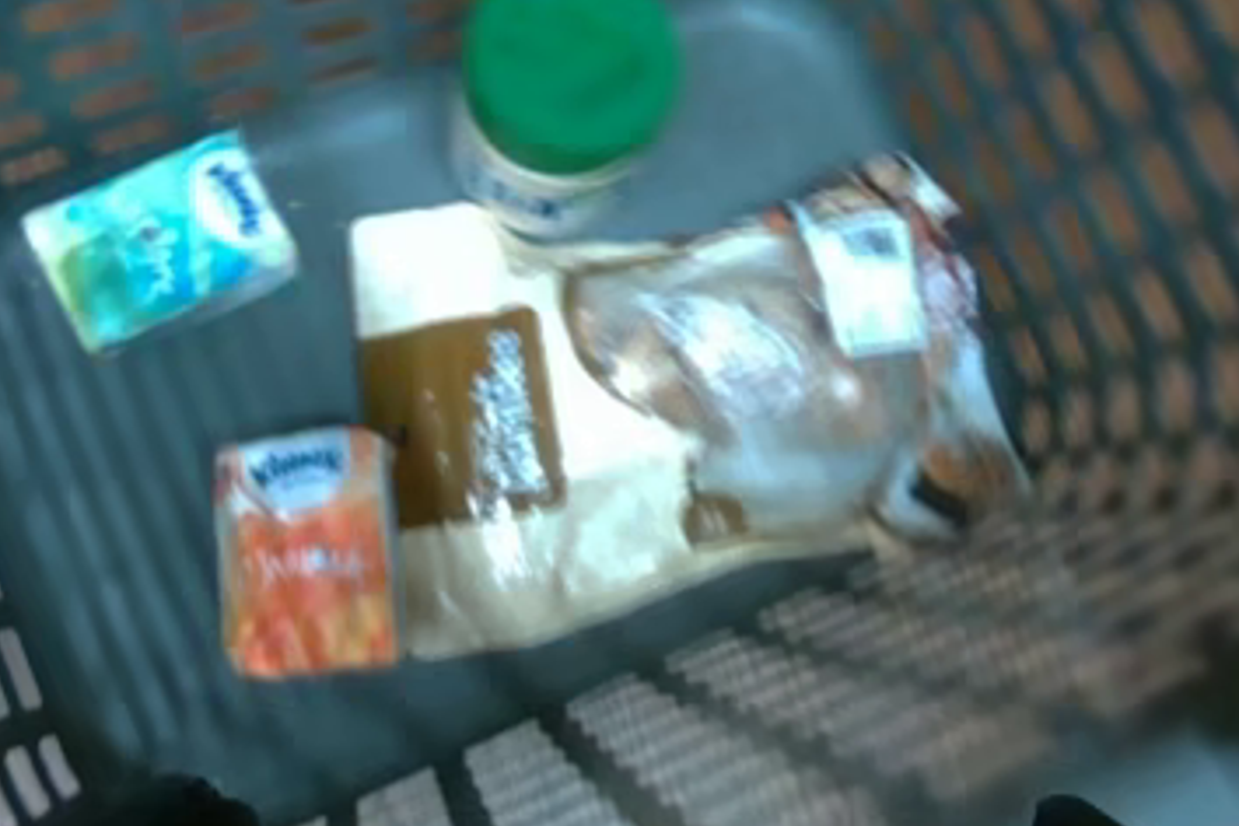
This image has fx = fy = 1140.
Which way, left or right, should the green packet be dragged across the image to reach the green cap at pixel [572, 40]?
right

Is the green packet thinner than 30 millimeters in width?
no

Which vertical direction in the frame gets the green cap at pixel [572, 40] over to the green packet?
down

